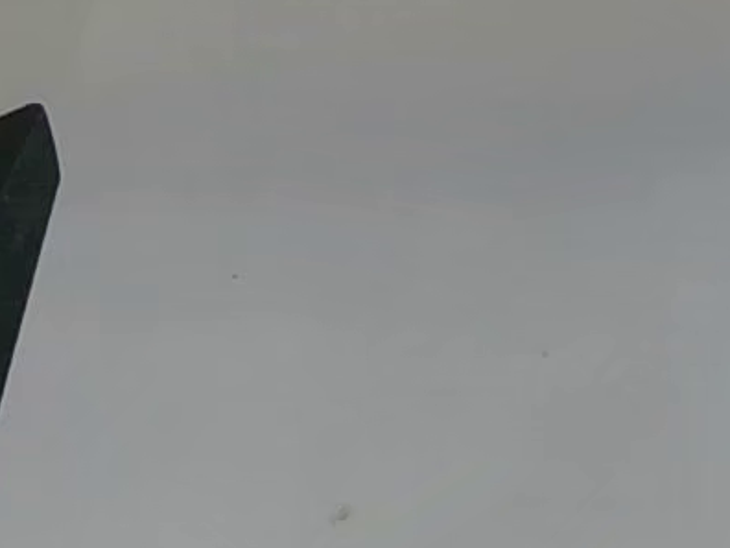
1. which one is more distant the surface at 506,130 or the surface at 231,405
The surface at 506,130
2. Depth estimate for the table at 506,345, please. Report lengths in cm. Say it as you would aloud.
Thirty centimetres
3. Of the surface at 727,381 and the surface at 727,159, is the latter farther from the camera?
Yes
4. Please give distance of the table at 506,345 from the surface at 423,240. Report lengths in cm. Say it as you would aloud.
Four centimetres
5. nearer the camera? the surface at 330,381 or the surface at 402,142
The surface at 330,381
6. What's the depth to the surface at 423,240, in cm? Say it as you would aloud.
Thirty-three centimetres
